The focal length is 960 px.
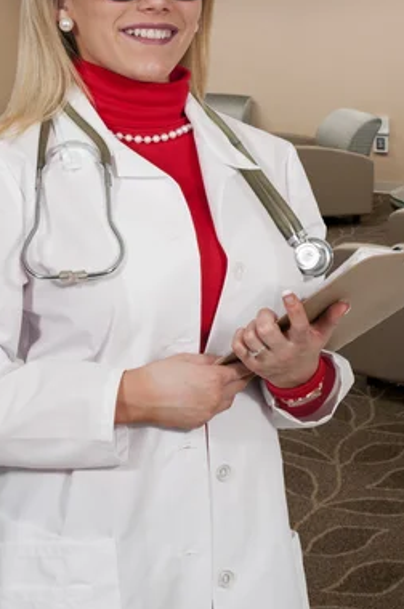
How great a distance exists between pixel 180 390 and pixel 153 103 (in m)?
0.47

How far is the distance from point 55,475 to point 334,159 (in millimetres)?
7605

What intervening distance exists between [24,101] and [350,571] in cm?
232

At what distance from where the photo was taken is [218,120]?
1.55m

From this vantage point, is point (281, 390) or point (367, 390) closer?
point (281, 390)

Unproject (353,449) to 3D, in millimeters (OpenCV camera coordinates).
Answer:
(655, 625, 4181)

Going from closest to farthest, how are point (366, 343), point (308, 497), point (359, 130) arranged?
point (308, 497)
point (366, 343)
point (359, 130)

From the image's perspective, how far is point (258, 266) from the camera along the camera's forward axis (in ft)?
4.68

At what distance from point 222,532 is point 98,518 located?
18 centimetres

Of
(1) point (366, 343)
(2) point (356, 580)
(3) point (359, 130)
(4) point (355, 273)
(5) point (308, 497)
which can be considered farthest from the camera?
(3) point (359, 130)

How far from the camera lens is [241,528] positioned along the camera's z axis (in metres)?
1.40

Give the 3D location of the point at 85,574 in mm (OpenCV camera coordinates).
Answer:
(-155, 359, 1306)

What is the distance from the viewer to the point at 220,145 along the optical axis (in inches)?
58.4

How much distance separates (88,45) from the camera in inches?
55.9

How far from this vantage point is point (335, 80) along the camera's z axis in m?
10.6

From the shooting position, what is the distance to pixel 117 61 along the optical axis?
4.61 ft

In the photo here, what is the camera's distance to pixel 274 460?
1.48 metres

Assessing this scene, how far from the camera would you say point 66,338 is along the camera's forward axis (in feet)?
4.36

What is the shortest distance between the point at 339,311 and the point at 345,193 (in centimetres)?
762

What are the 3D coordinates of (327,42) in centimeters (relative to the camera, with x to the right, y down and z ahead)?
(140, -292, 1052)

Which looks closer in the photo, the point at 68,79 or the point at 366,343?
the point at 68,79

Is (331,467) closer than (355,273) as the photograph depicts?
No

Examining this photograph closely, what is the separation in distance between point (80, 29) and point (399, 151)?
30.8 feet
